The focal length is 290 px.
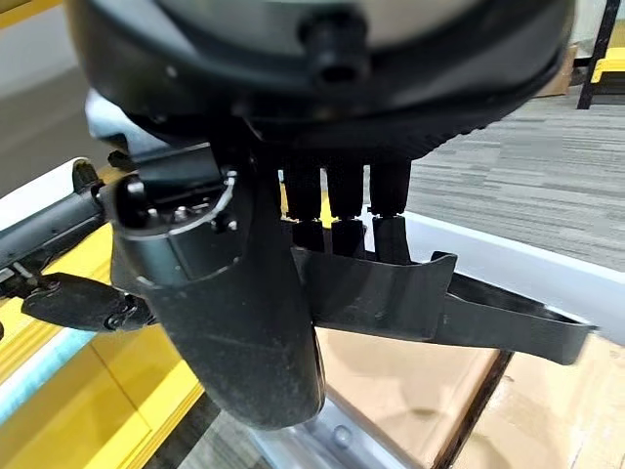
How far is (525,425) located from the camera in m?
0.335

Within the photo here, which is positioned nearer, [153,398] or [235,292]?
[235,292]

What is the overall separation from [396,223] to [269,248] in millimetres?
67

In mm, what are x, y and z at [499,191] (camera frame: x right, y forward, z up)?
(717, 1126, 199)

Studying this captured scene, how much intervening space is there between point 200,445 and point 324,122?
3.121 ft

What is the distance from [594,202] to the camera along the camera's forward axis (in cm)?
95.8

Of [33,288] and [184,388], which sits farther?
[184,388]

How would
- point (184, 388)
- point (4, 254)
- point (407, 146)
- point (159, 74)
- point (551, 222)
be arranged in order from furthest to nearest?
point (551, 222)
point (184, 388)
point (4, 254)
point (407, 146)
point (159, 74)

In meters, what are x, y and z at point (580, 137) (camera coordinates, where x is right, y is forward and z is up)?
(1.083, 1.176, 0.430)

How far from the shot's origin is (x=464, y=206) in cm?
113.3

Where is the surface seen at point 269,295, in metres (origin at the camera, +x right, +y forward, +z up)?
(-0.010, 0.067, -0.012)

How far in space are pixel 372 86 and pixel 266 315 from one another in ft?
0.168

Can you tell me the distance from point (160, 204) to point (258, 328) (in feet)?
0.111

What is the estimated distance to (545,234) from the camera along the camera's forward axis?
937mm

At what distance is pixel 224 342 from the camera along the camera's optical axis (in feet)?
0.218

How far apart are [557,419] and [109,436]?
830mm

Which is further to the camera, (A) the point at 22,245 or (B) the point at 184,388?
(B) the point at 184,388

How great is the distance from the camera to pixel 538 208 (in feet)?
3.333

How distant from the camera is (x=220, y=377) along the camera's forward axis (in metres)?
0.072

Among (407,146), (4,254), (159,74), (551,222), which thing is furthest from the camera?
(551,222)

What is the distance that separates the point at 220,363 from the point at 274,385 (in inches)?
0.58

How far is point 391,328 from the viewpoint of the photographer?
0.091m

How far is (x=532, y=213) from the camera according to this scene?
101.1 cm
